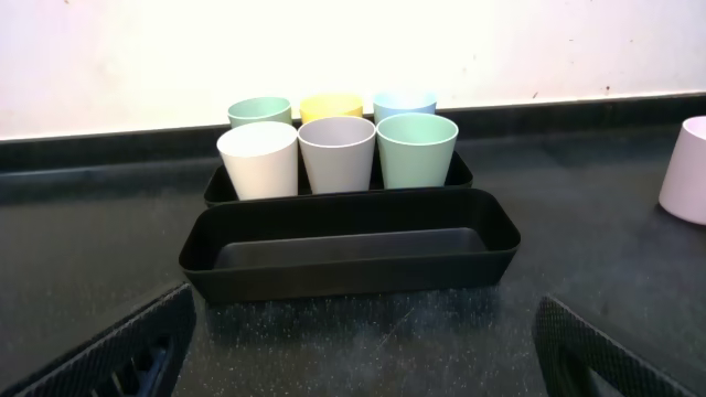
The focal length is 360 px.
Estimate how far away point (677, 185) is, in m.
0.33
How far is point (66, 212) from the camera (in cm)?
40.4
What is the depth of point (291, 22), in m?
0.41
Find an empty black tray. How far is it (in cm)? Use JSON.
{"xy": [348, 248], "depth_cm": 32.7}
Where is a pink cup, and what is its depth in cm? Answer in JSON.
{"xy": [688, 171], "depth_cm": 31.8}
